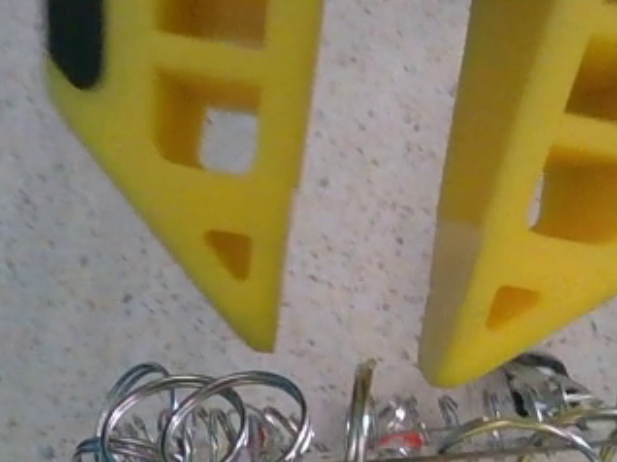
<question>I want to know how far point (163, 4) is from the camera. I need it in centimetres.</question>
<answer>It's roughly 7 centimetres from the lens.</answer>
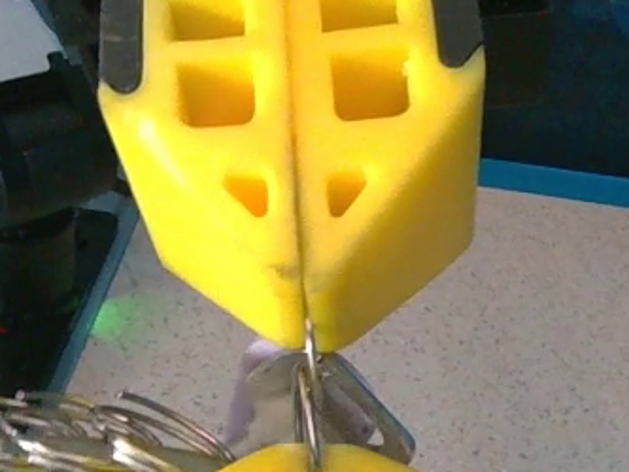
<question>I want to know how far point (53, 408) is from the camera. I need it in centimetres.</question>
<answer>It's roughly 38 centimetres from the lens.</answer>
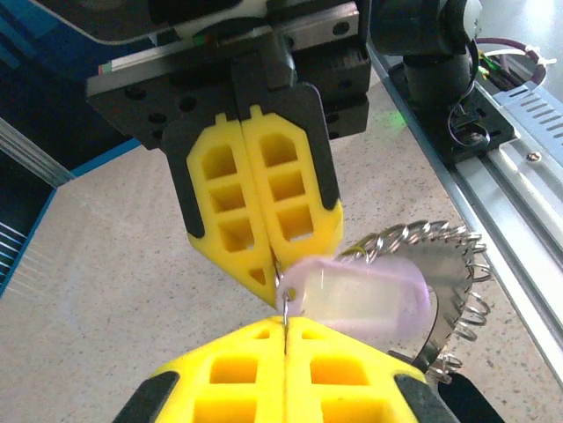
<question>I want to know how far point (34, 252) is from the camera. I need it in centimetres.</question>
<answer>It's roughly 63 centimetres from the lens.</answer>
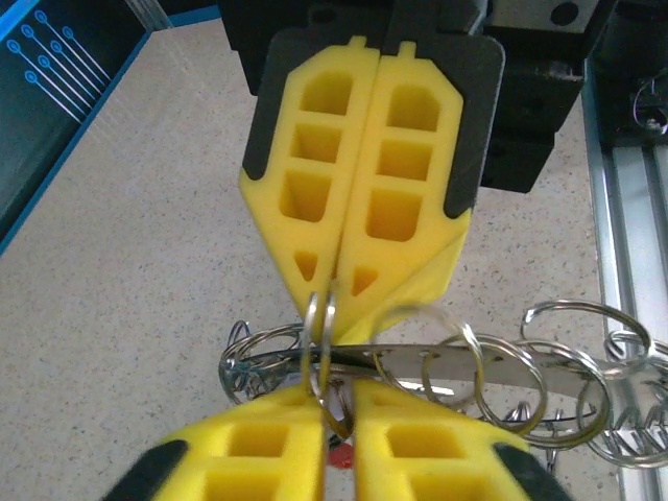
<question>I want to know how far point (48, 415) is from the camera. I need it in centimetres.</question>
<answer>It's roughly 39 centimetres from the lens.</answer>
